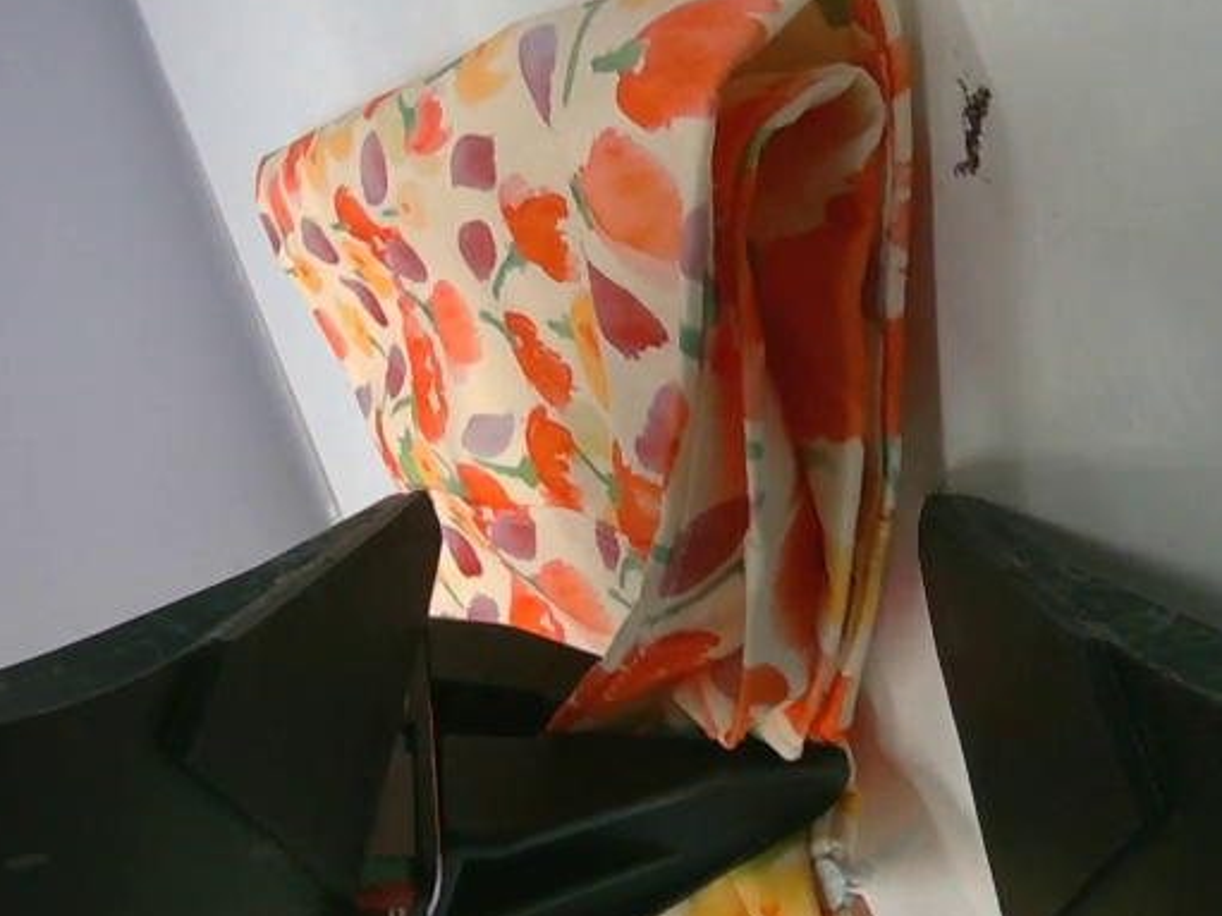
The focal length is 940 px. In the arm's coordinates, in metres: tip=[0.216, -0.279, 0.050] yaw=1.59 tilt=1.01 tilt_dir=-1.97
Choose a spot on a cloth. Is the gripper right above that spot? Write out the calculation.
Cloth: at (534, 345)
Going straight down, the gripper lands at: (842, 441)
Gap right in the image ~ -0.065 m
Gap up in the image ~ 0.001 m
Image right, in the arm's axes = (cos(yaw), sin(yaw)) = (cos(1.59), sin(1.59)) = (-0.019, 1.000)
Image up, in the arm's axes = (-sin(yaw), cos(yaw)) = (-1.000, -0.019)
Move = gap right * image right + gap up * image up = -0.065 * (-0.019, 1.000) + 0.001 * (-1.000, -0.019) = (0.000, -0.065) m
Target = tip + move = (0.216, -0.279) + (0.000, -0.065) = (0.216, -0.344) m
Distance to move = sqrt(0.000**2 + (-0.065)**2) = 0.065 m
Lined up (within 0.02 m)? 0.065 >= 0.02, so no
